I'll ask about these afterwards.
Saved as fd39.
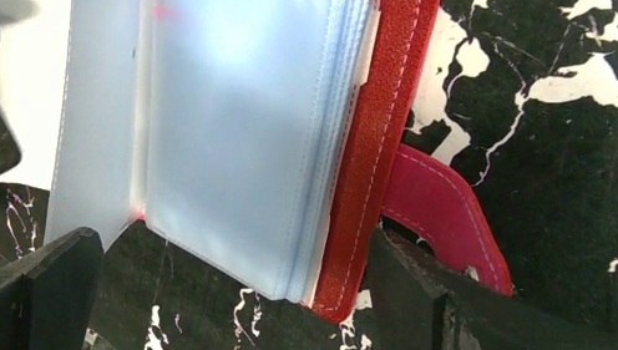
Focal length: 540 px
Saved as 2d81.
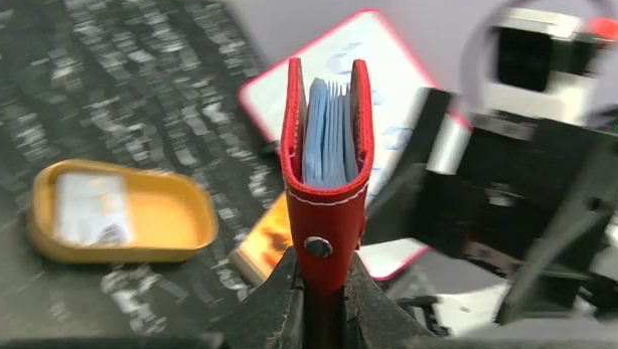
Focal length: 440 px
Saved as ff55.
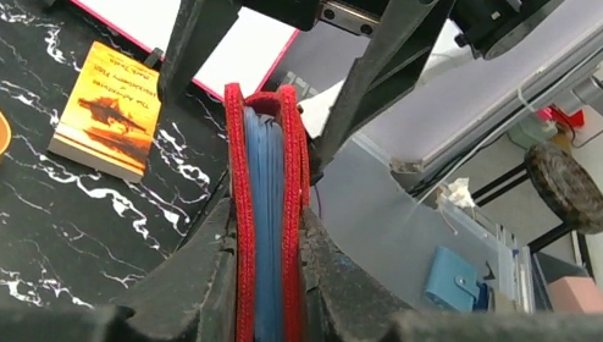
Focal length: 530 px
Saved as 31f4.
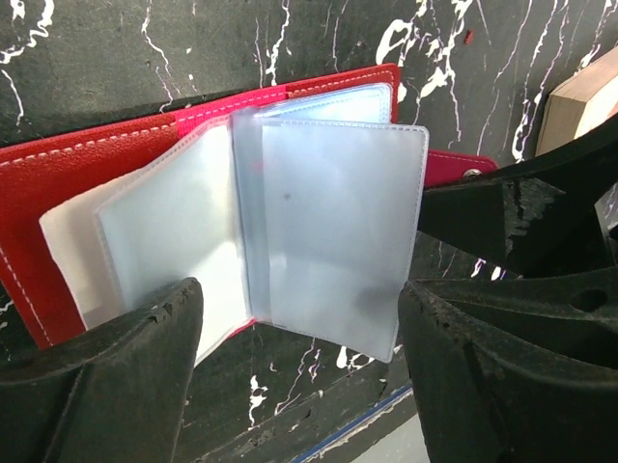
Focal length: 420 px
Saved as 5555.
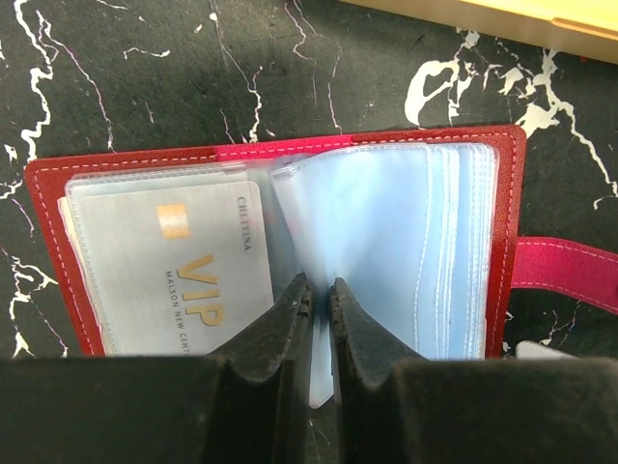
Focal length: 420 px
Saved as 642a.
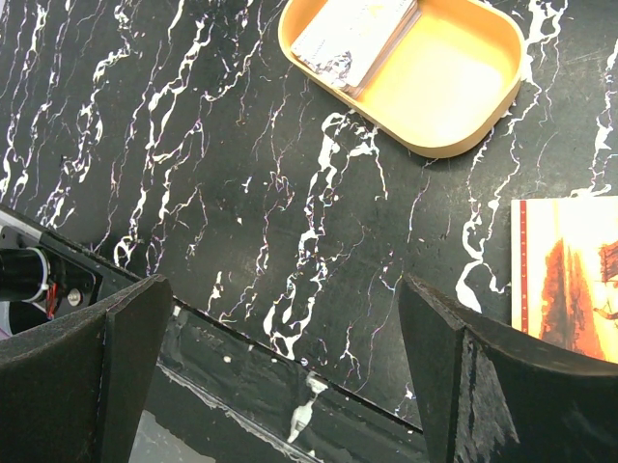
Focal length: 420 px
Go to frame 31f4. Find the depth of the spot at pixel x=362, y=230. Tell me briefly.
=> Approximately 0.146 m.
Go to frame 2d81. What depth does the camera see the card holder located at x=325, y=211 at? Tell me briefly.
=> Maybe 0.095 m.
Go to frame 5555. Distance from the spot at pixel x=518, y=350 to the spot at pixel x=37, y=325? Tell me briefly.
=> Just about 0.187 m.
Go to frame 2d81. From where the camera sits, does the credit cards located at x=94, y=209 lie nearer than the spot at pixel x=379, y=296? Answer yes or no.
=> no
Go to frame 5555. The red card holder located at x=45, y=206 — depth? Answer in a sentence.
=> I'd estimate 0.136 m.
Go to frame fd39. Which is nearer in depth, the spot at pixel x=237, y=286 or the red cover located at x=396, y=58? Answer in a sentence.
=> That would be the red cover located at x=396, y=58.
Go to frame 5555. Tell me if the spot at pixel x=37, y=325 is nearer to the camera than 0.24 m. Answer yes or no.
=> yes
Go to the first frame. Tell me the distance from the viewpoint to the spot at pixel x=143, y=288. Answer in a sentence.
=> I'd estimate 0.220 m.
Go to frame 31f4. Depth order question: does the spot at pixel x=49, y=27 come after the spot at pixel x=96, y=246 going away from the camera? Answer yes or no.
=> no
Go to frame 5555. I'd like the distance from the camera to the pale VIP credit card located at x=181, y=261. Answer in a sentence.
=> I'd say 0.139 m.
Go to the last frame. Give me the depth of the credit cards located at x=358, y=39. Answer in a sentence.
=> It's 0.326 m away.
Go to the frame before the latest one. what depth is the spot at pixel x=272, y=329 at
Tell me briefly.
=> Approximately 0.095 m.
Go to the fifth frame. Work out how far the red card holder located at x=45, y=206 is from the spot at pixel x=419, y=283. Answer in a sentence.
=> That's roughly 0.127 m.
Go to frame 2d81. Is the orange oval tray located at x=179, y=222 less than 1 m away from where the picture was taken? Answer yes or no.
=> yes
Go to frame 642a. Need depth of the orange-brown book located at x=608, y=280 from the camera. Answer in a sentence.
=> The depth is 0.255 m.
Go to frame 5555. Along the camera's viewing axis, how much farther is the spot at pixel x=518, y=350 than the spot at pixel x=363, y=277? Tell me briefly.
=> by 0.026 m
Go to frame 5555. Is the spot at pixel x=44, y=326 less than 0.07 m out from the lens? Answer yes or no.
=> no
